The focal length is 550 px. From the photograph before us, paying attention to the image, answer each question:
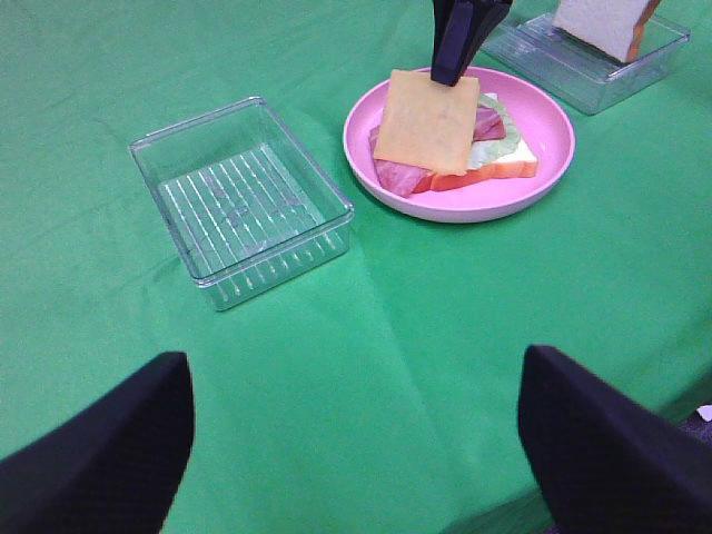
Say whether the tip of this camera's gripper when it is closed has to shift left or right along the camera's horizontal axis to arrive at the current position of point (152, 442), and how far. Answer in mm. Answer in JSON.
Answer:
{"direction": "left", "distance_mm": 36}

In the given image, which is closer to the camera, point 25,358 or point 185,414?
point 185,414

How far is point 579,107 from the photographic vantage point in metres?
0.569

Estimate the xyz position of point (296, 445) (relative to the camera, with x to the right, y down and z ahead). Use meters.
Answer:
(-0.037, 0.132, 0.359)

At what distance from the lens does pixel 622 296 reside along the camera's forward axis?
0.420 metres

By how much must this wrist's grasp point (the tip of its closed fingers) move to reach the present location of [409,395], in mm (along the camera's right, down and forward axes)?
(39, 73, 256)

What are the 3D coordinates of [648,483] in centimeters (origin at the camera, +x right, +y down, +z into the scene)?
(3.9, 3.2, 7.4)

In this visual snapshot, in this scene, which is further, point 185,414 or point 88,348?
point 88,348

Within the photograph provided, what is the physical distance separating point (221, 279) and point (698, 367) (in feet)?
1.109

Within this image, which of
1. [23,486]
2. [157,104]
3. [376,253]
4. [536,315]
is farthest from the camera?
[157,104]

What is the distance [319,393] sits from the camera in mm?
382

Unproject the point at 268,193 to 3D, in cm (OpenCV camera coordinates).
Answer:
(-8.0, -4.7, 51.5)

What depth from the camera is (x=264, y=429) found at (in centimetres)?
36.7

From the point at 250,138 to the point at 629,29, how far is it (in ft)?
1.367

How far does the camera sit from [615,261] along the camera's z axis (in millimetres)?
441

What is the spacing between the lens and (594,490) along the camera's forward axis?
90mm

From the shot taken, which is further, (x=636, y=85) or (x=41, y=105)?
(x=41, y=105)

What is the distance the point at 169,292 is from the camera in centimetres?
44.7

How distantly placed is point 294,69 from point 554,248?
0.372 meters

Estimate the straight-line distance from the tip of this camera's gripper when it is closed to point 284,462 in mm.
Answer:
260

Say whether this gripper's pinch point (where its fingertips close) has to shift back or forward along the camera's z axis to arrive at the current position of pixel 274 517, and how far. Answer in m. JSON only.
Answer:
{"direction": "forward", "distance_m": 0.211}

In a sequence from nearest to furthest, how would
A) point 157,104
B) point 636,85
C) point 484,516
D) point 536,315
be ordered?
point 484,516
point 536,315
point 636,85
point 157,104

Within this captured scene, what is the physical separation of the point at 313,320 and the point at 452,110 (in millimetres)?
229

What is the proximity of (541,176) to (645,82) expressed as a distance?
18.8cm

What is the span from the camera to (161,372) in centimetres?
10.4

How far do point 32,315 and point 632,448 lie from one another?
46.7 centimetres

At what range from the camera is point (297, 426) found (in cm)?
36.8
